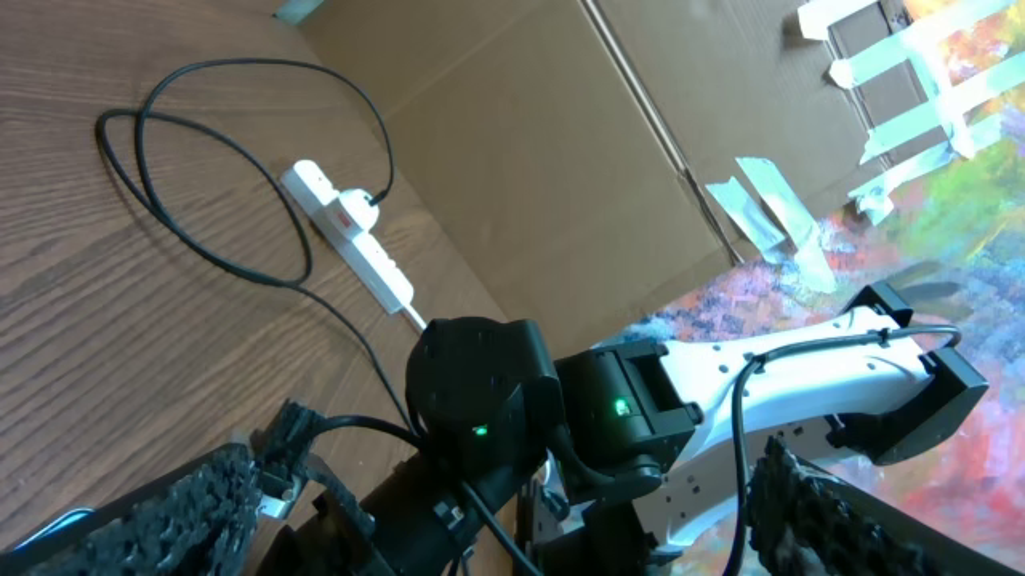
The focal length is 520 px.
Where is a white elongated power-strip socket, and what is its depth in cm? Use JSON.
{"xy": [340, 210], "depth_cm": 57.7}
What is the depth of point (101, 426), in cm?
28.2
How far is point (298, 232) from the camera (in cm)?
55.5
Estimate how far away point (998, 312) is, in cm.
102.3
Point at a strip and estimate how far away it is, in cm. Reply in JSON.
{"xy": [852, 71], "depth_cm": 87.6}
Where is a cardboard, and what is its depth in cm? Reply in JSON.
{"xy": [535, 144], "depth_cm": 94.6}
